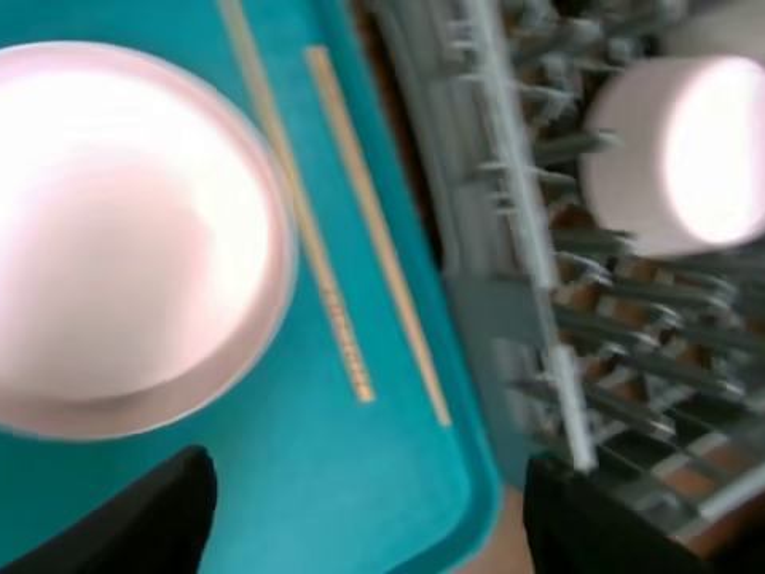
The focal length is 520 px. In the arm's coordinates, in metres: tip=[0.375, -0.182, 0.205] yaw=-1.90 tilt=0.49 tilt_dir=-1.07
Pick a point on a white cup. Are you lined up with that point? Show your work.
White cup: pixel (694, 184)
Spot straight below the gripper: (246, 313)
Gap right in the image ≈ 0.213 m
Gap up in the image ≈ 0.071 m
Image right, in the arm's axes = (cos(yaw), sin(yaw)) = (cos(-1.90), sin(-1.90)) = (-0.323, -0.946)
Image up, in the arm's axes = (-sin(yaw), cos(yaw)) = (0.946, -0.323)
Move = gap right × image right + gap up × image up = 0.213 × (-0.323, -0.946) + 0.071 × (0.946, -0.323) = (-0.002, -0.224) m
New position = tip + move = (0.375, -0.182) + (-0.002, -0.224) = (0.373, -0.406) m
Length of the move = √((-0.002)² + (-0.224)²) = 0.224 m
Lined up (within 0.02 m)? 0.224 ≥ 0.02, so no
